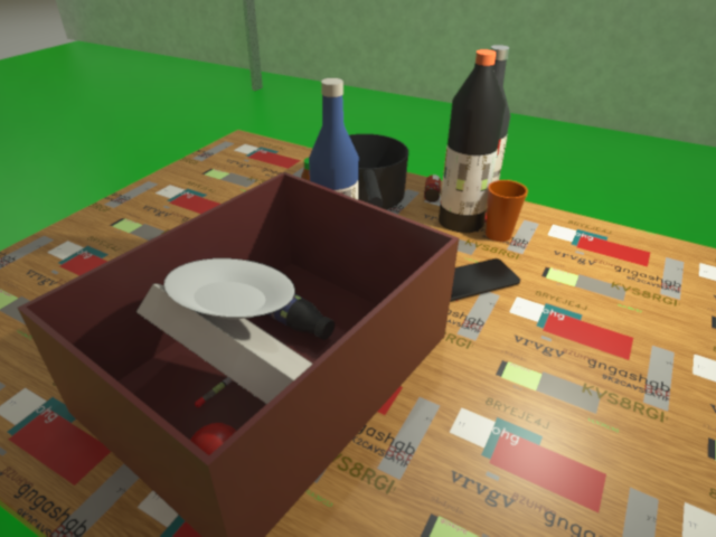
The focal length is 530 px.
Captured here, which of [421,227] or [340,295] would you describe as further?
[340,295]

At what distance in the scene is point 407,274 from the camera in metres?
0.74

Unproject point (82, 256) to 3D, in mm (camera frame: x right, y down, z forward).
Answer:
(-478, -21, 909)

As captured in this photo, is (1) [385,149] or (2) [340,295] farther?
(1) [385,149]

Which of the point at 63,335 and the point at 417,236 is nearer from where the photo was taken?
the point at 63,335

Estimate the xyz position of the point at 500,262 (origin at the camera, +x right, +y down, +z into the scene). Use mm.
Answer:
(242, -11, 894)

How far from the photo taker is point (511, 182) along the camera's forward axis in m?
0.94

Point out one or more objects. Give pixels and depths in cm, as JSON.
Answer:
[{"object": "phone", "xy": [482, 279], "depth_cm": 85.6}, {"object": "plate", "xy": [229, 288], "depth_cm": 64.2}, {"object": "box", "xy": [227, 345], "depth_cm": 56.5}, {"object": "battery", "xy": [432, 188], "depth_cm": 105.3}]

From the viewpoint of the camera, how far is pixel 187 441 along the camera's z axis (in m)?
0.42

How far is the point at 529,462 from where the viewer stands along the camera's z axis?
59.7 centimetres

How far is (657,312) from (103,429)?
0.78 meters

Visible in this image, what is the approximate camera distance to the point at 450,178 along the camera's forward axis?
0.94 m

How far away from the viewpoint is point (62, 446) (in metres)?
0.61

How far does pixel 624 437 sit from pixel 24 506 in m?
0.67

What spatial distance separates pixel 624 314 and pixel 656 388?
0.477ft

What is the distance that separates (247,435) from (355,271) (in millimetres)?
404

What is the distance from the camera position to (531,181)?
2.71m

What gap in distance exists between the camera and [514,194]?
0.95m
